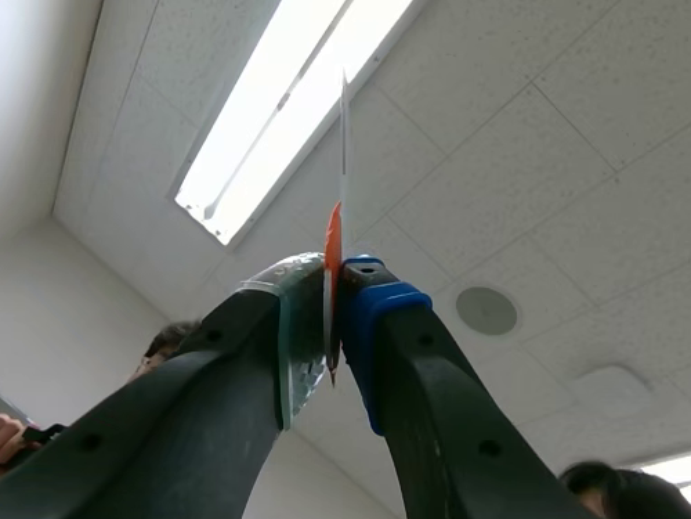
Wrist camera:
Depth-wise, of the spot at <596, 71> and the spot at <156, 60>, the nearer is the spot at <596, 71>.
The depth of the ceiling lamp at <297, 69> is 1.39 meters.
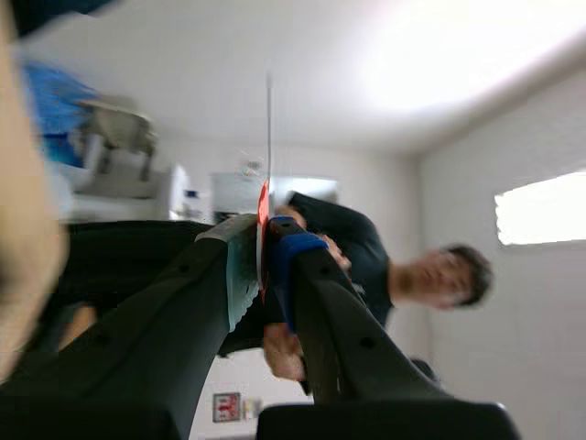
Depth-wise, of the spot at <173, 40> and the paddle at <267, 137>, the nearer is the spot at <173, 40>.
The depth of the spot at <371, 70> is 1.55 meters.
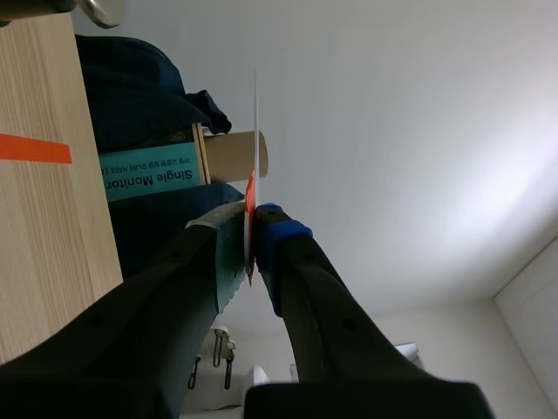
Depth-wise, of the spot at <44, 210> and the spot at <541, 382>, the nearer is the spot at <44, 210>.
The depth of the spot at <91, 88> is 0.43 meters.
